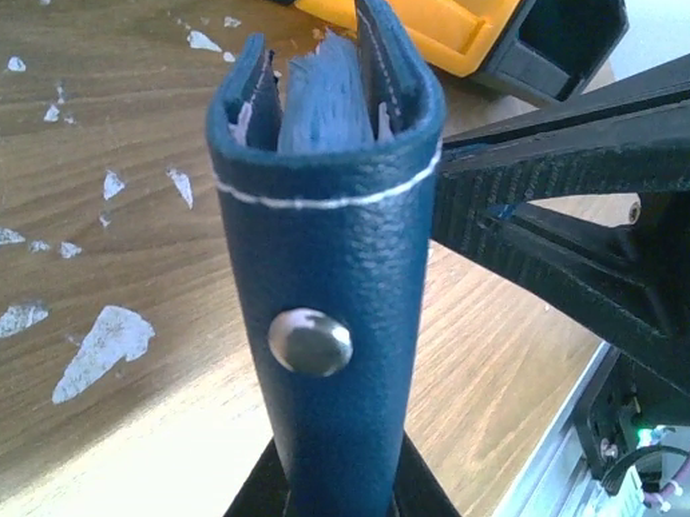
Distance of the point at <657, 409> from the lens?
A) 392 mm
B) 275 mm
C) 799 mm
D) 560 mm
A
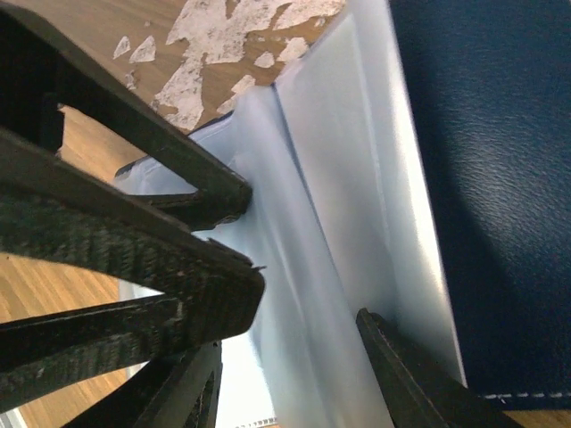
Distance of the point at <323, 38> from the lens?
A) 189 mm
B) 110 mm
B
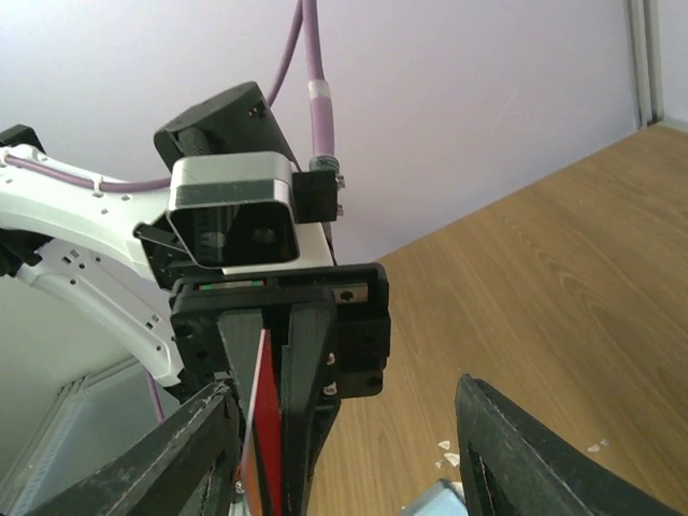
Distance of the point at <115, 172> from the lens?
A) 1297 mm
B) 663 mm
B
